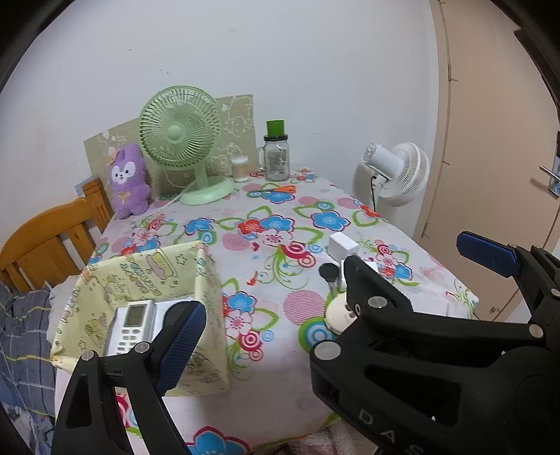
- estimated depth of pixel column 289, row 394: 18.5 centimeters.
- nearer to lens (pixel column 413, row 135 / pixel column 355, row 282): Pixel column 355, row 282.
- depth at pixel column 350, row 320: 23.3 centimeters.
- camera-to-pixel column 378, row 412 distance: 3.5 centimeters.
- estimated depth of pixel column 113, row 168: 47.1 centimeters.
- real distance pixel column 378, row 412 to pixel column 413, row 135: 124.9 centimeters.
